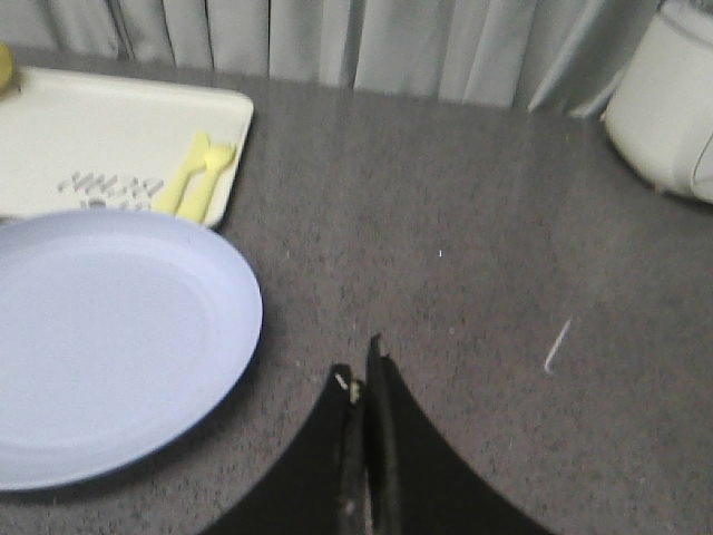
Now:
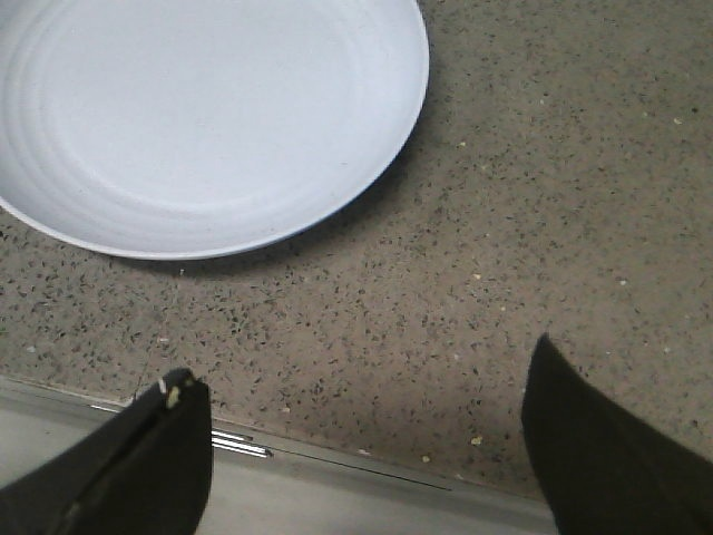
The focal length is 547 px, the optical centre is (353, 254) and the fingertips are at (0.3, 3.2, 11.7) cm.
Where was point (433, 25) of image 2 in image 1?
[271, 281]
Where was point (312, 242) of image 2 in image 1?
[174, 458]
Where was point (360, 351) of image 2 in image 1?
out of view
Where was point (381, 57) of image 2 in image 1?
[229, 307]
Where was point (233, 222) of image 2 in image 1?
[103, 449]
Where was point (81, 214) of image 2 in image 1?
out of view
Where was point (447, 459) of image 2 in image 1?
out of view
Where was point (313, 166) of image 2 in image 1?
[175, 394]
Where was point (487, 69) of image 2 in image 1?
[312, 308]
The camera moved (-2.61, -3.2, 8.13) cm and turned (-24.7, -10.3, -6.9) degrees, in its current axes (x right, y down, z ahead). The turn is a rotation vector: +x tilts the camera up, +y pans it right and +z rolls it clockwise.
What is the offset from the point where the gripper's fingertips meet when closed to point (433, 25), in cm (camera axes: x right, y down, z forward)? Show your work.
In image 1: (271, 281)
Lens distortion: small
With the camera's turn undone = (271, 281) rotated by (24.7, 10.3, 6.9) degrees = (381, 30)
Disparity in x = 381 - 433 = -52 px
Pixels from centre = 381 - 353 = 28 px
Depth = (focal length · move right - pixels from centre · move ahead) / disparity = (547 · (-2.61) - 28 · 8.13) / (-52) = (-1427.67 - 227.64) / (-52) = -1655.31 / (-52) = 31.8 cm
Right of the camera = (x - centre x) · depth / focal length = (433 - 353) · 31.8 / 547 = 4.7 cm
Down from the camera = (y - centre y) · depth / focal length = (25 - 254) · 31.8 / 547 = -13.3 cm
Offset = (right, down, depth) - fingertips = (4.7, -13.3, 31.8) - (0.3, 3.2, 11.7) = (4.4, -16.5, 20.1) cm
Is that point where the fingertips would close? no
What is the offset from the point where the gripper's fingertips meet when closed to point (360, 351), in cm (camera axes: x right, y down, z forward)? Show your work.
In image 1: out of view, so can't triangulate
Depth ≈ 23.7 cm
Right of the camera = (x - centre x) · depth / focal length = (360 - 353) · 23.7 / 547 = 0.3 cm
Down from the camera = (y - centre y) · depth / focal length = (351 - 254) · 23.7 / 547 = 4.2 cm
Offset = (right, down, depth) - fingertips = (0.3, 4.2, 23.7) - (0.3, 3.2, 11.7) = (0.0, 1.0, 12.0) cm
Is that point where the fingertips would close? no
